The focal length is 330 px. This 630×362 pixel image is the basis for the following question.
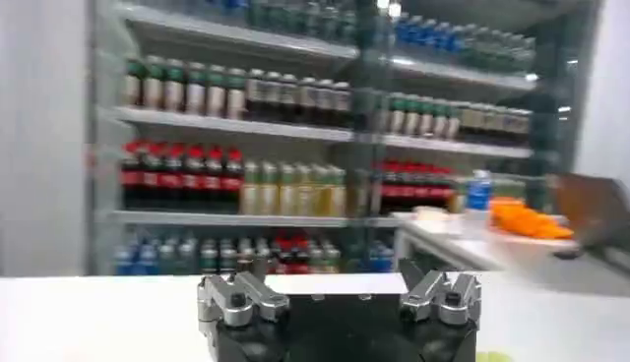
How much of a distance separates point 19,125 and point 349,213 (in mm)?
1447

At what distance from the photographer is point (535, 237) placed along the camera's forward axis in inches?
41.87

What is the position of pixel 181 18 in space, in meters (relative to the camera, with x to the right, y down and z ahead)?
(-0.496, -0.616, 1.189)

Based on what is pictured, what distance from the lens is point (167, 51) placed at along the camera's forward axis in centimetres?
142.0

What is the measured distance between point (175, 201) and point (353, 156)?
72.4cm

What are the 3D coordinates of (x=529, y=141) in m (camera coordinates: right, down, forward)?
(1.100, -0.228, 1.664)

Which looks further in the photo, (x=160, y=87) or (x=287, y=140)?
(x=287, y=140)

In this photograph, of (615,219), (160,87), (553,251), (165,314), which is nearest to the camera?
(165,314)

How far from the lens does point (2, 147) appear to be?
137.0 centimetres

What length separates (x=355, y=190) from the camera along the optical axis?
4.351 feet

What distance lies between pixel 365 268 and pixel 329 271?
166 mm

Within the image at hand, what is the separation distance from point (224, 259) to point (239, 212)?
0.625ft

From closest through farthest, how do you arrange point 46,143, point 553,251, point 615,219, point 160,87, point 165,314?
point 165,314 → point 615,219 → point 553,251 → point 160,87 → point 46,143

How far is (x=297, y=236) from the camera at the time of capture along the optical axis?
1430 millimetres

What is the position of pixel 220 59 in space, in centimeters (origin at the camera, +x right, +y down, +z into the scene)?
(-43.0, -56.3, 144.9)

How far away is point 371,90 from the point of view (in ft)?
4.090

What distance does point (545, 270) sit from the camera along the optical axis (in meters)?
0.749

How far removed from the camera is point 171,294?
0.477m

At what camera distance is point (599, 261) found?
2.834 ft

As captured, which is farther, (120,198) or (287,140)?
(287,140)

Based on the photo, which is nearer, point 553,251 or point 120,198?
point 553,251

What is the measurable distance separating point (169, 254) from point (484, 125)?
4.971 feet

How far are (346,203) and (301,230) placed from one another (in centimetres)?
24.6
